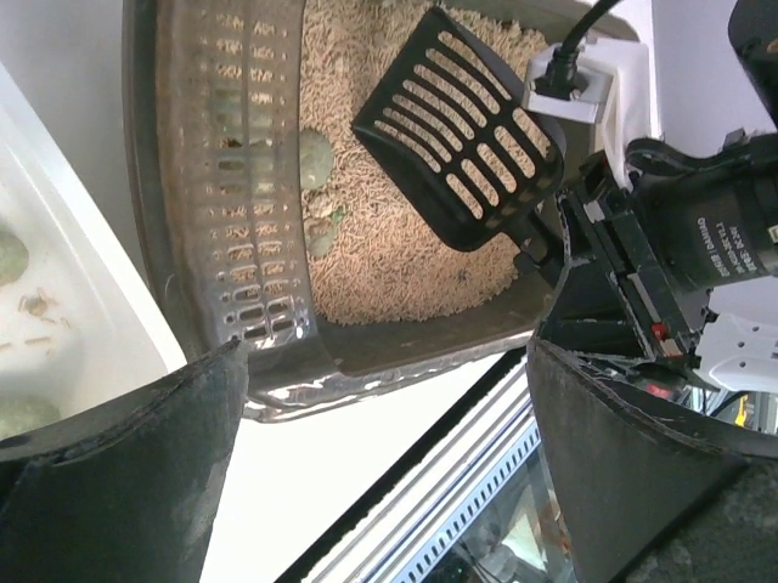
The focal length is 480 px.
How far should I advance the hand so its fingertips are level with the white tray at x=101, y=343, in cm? approx. 5.9 centimeters
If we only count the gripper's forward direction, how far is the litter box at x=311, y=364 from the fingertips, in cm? approx. 5.0 centimeters
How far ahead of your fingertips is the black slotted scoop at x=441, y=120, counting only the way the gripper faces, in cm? approx. 16.9 centimeters
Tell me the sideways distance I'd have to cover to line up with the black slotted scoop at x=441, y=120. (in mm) right: 32 millimeters
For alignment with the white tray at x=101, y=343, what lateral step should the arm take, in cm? left: 15.3 centimeters
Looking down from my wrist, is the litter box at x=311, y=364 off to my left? yes
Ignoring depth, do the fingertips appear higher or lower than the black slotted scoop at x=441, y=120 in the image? lower
